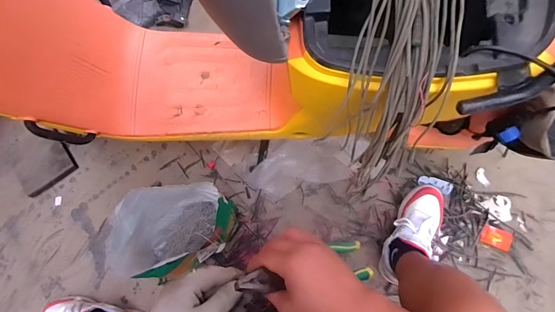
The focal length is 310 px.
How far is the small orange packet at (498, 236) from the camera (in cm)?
85.9
